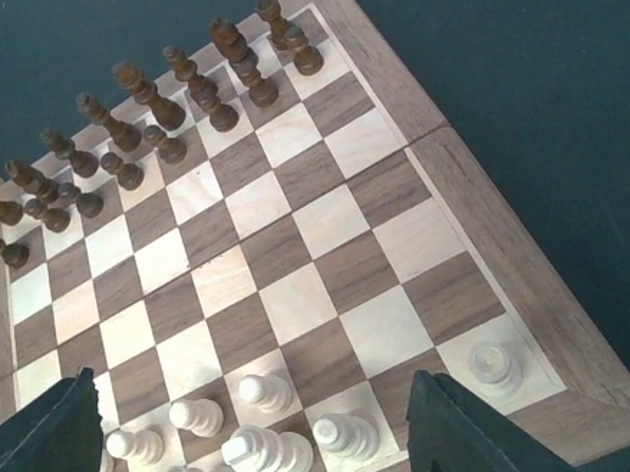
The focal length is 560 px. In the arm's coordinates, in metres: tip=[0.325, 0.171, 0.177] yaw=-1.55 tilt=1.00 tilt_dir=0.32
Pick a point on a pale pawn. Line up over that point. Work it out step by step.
Pale pawn: pixel (201, 416)
Where the gripper would land: (430, 462)
Error right in the picture ≈ -0.087 m
Error up in the picture ≈ 0.019 m
Picture right, in the arm's axes = (cos(yaw), sin(yaw)) = (cos(-1.55), sin(-1.55)) = (0.021, -1.000)
Picture up, in the arm's axes = (-sin(yaw), cos(yaw)) = (1.000, 0.021)
Move = error right × picture right + error up × picture up = -0.087 × (0.021, -1.000) + 0.019 × (1.000, 0.021) = (0.017, 0.087) m
Goal = tip + move = (0.325, 0.171) + (0.017, 0.087) = (0.342, 0.258) m
Distance to move = √(0.017² + 0.087²) = 0.089 m
Lined up already (within 0.02 m)? 0.089 ≥ 0.02, so no
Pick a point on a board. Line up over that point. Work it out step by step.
Board: pixel (327, 244)
Where the gripper would land: (430, 462)
Error right in the picture ≈ -0.028 m
Error up in the picture ≈ 0.094 m
Picture right, in the arm's axes = (cos(yaw), sin(yaw)) = (cos(-1.55), sin(-1.55)) = (0.021, -1.000)
Picture up, in the arm's axes = (-sin(yaw), cos(yaw)) = (1.000, 0.021)
Move = error right × picture right + error up × picture up = -0.028 × (0.021, -1.000) + 0.094 × (1.000, 0.021) = (0.093, 0.030) m
Goal = tip + move = (0.325, 0.171) + (0.093, 0.030) = (0.418, 0.201) m
Distance to move = √(0.093² + 0.030²) = 0.098 m
Lined up already (within 0.02 m)? 0.098 ≥ 0.02, so no
